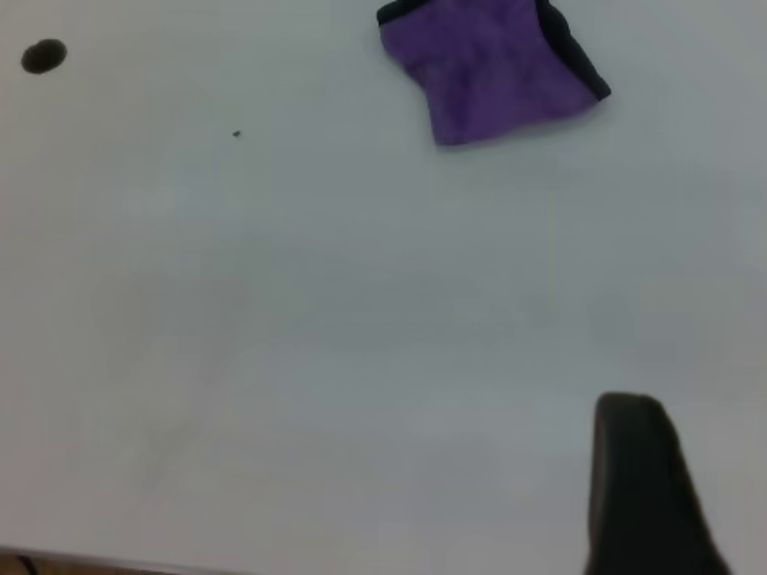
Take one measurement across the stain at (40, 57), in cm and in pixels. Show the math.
Physical span: about 2.8 cm
Endpoints: (24, 66), (65, 46)
Apparent span = sqrt((65 - 24)^2 + (66 - 46)^2) = 46 px
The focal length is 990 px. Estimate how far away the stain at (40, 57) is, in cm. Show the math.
Distance from the camera = focal length * physical span / apparent span = 990 * 2.8 / 46 = 60.3 cm
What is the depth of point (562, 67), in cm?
58.9
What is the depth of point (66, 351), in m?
0.52
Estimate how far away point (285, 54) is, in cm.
62.1
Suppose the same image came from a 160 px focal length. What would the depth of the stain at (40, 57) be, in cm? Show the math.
Distance from the camera = focal length * physical span / apparent span = 160 * 2.8 / 46 = 9.7 cm
